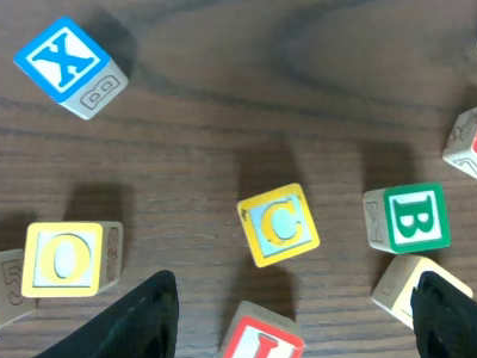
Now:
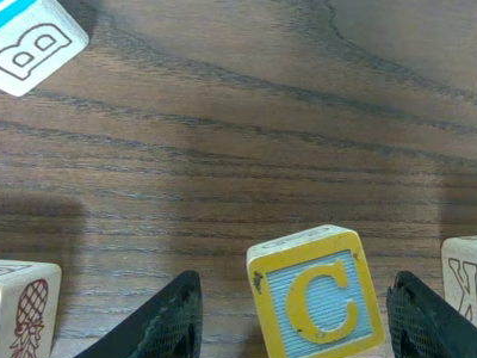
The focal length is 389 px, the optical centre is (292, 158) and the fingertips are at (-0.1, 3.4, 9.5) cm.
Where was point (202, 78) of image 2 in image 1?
[202, 100]
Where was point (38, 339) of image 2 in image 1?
[116, 264]
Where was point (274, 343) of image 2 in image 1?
[256, 248]
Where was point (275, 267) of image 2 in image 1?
[254, 205]
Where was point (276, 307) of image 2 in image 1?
[255, 227]
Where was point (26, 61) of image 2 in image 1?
[96, 98]
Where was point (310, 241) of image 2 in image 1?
[274, 191]
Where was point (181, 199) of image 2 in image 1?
[194, 178]
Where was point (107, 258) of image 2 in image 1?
[150, 217]
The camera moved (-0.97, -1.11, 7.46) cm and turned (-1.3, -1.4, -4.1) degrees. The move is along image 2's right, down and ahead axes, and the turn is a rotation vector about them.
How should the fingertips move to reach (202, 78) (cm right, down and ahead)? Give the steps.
In image 1: (202, 100)
Lens distortion: small
Without the rotation = (202, 100) rotated by (1.3, 1.4, 4.1) degrees = (216, 85)
Parallax in x = 216 − 202 = 14 px
Pixels from centre = 216 − 292 = -76 px
Depth = (focal length × move right − pixels from centre × move ahead) / parallax = (389 × (-0.97) − (-76) × 7.46) / 14 = (-377.33 − (-566.96)) / 14 = 189.63 / 14 = 13.5 cm
Right of the camera = (x − centre x) × depth / focal length = (202 − 292) × 13.5 / 389 = -3.1 cm
Down from the camera = (y − centre y) × depth / focal length = (78 − 158) × 13.5 / 389 = -2.8 cm
Offset = (right, down, depth) − fingertips = (-3.1, -2.8, 13.5) − (-0.1, 3.4, 9.5) = (-3.0, -6.2, 4.0) cm
Between the fingers? no
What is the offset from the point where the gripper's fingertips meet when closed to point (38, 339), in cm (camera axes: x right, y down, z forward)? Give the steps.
In image 1: (116, 264)
Lens distortion: small
Without the rotation = (116, 264) rotated by (1.3, 1.4, 4.1) degrees = (122, 241)
Parallax in y = 241 − 339 = -98 px
Pixels from centre = 241 − 158 = 83 px
Depth = (focal length × move down − pixels from centre × move ahead) / parallax = (389 × (-1.11) − 83 × 7.46) / (-98) = (-431.79 − 619.18) / (-98) = -1050.97 / (-98) = 10.7 cm
Right of the camera ≈ -7.1 cm
Down from the camera ≈ 5.1 cm
Offset = (right, down, depth) − fingertips = (-7.1, 5.1, 10.7) − (-0.1, 3.4, 9.5) = (-7.0, 1.7, 1.2) cm
Between the fingers? no
